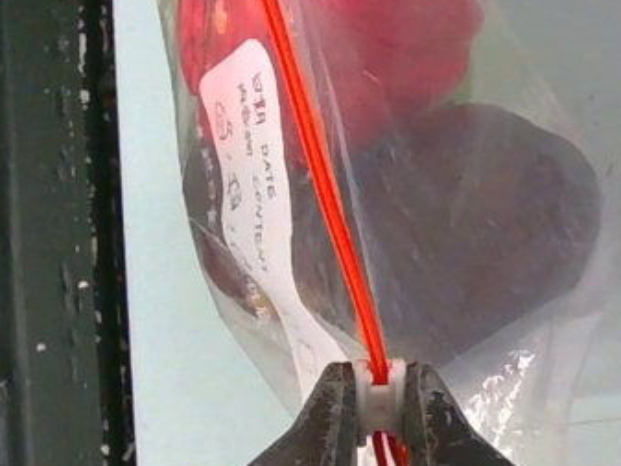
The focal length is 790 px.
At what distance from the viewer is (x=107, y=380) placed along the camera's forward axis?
41.0 cm

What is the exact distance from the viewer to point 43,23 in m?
0.430

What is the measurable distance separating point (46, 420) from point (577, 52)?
1.057ft

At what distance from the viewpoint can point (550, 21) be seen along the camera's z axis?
384 mm

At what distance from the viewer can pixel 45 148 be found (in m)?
0.424

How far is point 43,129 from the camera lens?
42.5cm

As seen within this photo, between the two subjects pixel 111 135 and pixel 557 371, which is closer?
pixel 557 371

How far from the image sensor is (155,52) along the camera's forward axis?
0.421 m

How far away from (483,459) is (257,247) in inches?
4.27

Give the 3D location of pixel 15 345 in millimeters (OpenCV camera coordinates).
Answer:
(-149, 58, 417)

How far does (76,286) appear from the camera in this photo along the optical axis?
41.5 centimetres

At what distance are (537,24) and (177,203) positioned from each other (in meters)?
0.199

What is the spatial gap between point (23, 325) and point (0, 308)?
1.5 cm

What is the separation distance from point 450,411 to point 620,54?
316 millimetres

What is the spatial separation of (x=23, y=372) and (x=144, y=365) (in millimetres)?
63

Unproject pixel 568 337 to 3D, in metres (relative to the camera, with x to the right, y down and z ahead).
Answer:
(0.124, 0.050, 0.369)

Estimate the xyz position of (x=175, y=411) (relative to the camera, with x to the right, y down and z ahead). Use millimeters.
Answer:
(-67, 90, 402)

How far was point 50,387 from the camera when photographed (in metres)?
0.412

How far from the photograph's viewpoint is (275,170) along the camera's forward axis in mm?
184
